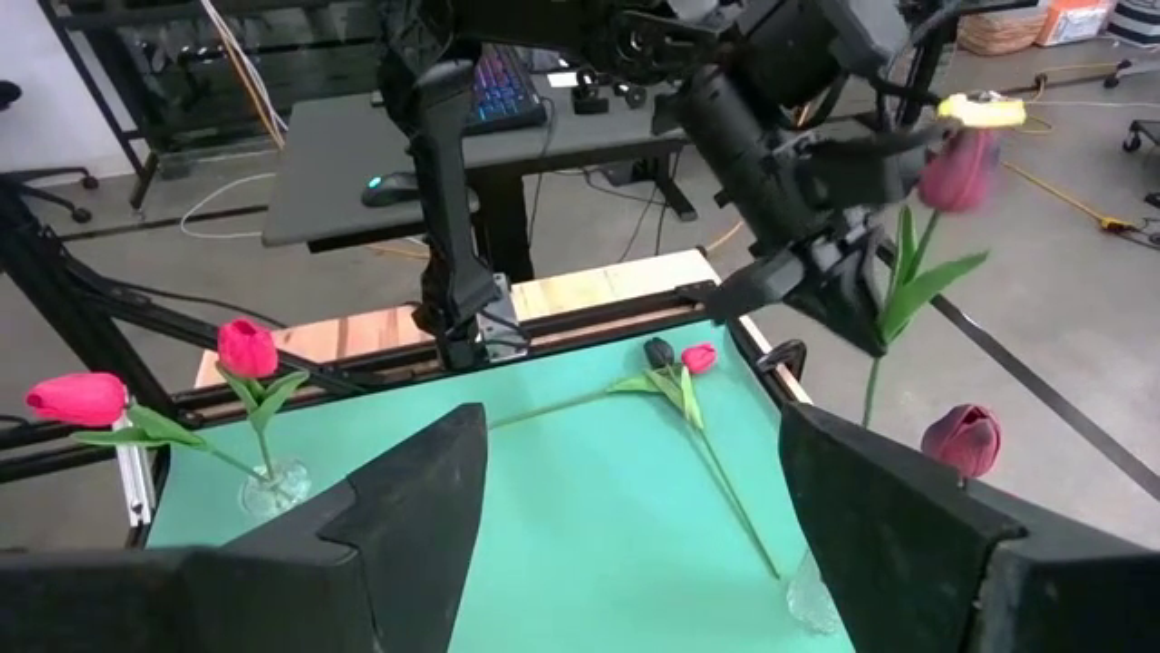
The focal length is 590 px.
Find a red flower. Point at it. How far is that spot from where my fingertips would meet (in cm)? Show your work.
Where the fingertips would meet: pixel (648, 428), depth ≈ 10.9 cm
Red flower: pixel (82, 398), depth ≈ 35.4 cm
Ahead = object depth − fingertip depth = 35.4 − 10.9 = 24.5 cm
Right of the fingertips ≈ -32.0 cm
Down from the fingertips ≈ 2.4 cm
Total distance = √(ahead² + right² + down²) = √(24.5² + (-32.0)² + 2.4²) = 40.4 cm
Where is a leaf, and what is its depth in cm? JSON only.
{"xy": [919, 291], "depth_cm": 35.5}
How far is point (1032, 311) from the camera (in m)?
2.157
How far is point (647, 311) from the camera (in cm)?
86.0
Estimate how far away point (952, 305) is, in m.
2.184
